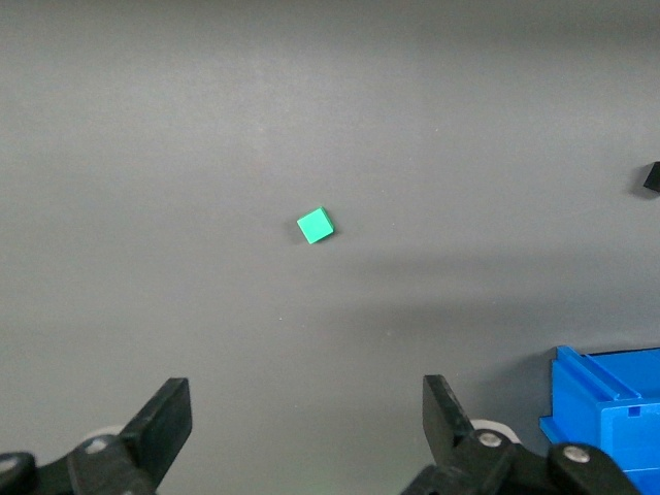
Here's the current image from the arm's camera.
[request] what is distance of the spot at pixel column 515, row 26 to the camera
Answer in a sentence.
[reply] The camera is 0.502 m from the spot at pixel column 515, row 26.
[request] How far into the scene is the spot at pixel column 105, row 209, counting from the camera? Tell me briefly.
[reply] Looks like 0.558 m.
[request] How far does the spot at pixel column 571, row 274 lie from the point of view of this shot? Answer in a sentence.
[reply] It's 0.563 m away.
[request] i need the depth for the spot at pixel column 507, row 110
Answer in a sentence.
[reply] I'd say 0.523 m.
